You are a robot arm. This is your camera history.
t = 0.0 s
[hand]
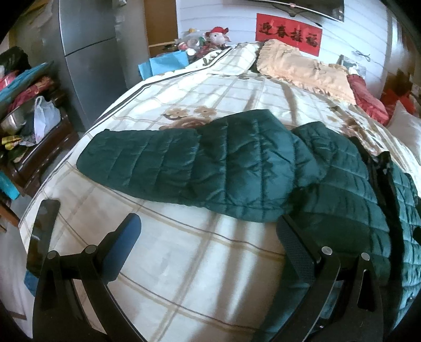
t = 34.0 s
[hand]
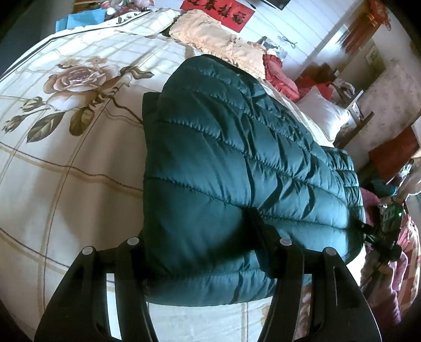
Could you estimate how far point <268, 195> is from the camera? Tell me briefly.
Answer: 11.6 cm from the camera.
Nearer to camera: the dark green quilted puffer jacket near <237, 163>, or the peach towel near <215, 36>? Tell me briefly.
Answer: That would be the dark green quilted puffer jacket.
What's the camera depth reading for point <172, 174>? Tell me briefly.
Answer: 9.2 cm or so.
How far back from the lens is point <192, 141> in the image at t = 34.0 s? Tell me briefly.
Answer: It's about 10.3 cm away.
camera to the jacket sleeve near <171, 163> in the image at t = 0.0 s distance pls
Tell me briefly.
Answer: 22.3 cm or so.
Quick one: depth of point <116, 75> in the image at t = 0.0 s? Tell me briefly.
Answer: It's 113.6 cm away.
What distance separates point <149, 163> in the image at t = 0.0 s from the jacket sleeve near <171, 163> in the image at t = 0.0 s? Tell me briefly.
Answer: approx 3.6 cm
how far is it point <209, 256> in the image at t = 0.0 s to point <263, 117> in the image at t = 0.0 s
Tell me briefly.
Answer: They're about 20.3 cm apart.
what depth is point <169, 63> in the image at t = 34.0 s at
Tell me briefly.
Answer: I'd say 35.1 cm.
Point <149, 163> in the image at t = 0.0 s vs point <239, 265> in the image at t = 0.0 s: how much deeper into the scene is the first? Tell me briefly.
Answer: Roughly 7.4 cm.
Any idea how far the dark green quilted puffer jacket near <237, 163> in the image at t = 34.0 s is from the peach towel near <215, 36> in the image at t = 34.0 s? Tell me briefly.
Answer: Looks like 100.7 cm.
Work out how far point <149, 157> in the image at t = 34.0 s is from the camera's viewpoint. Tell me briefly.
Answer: The camera is 9.8 cm from point <149, 157> in the image at t = 34.0 s.
